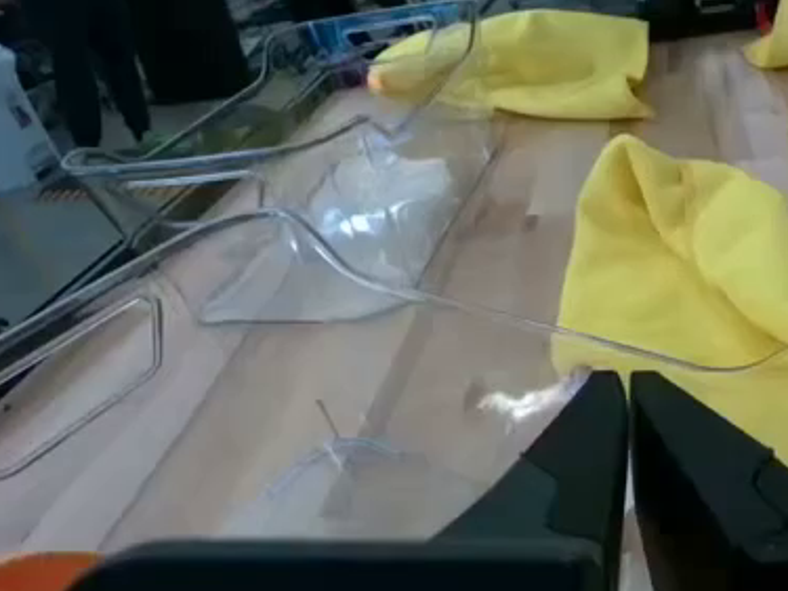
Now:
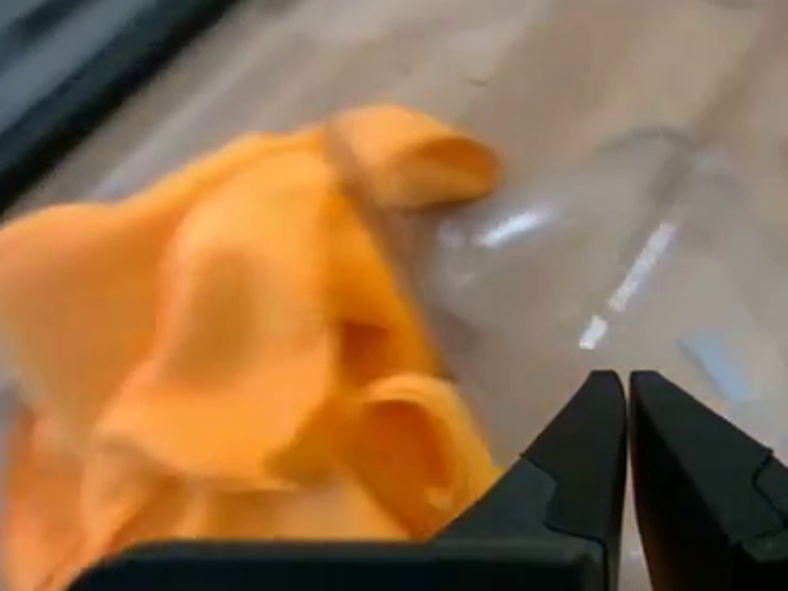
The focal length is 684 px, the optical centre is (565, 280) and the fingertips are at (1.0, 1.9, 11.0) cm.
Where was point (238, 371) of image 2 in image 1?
out of view
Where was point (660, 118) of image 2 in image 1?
[322, 443]
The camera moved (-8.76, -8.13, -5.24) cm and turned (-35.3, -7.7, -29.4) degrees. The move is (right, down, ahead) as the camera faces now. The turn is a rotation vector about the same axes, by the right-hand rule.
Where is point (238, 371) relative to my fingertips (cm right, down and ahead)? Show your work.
In image 1: out of view, so can't triangulate
Depth ≈ 22.7 cm
Right of the camera = (x - centre x) · depth / focal length = (238 - 565) · 22.7 / 684 = -10.9 cm
Down from the camera = (y - centre y) · depth / focal length = (371 - 280) · 22.7 / 684 = 3.0 cm
Offset = (right, down, depth) - fingertips = (-10.9, 3.0, 22.7) - (1.0, 1.9, 11.0) = (-11.9, 1.1, 11.7) cm
Is that point where the fingertips would close? no
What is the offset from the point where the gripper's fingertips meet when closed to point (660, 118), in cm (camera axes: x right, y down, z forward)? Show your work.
In image 1: (322, 443)
Lens distortion: small
Without the rotation = (322, 443) rotated by (35.3, 7.7, 29.4) degrees = (464, -105)
Disparity in y = -105 - 118 = -223 px
Pixels from centre = -105 - 280 = -385 px
Depth = (focal length · move down - pixels from centre · move ahead) / disparity = (684 · (-8.13) - (-385) · (-5.24)) / (-223) = (-5560.92 - 2017.4) / (-223) = -7578.32 / (-223) = 34.0 cm
Right of the camera = (x - centre x) · depth / focal length = (660 - 565) · 34.0 / 684 = 4.7 cm
Down from the camera = (y - centre y) · depth / focal length = (118 - 280) · 34.0 / 684 = -8.1 cm
Offset = (right, down, depth) - fingertips = (4.7, -8.1, 34.0) - (1.0, 1.9, 11.0) = (3.7, -10.0, 23.0) cm
Is that point where the fingertips would close? no
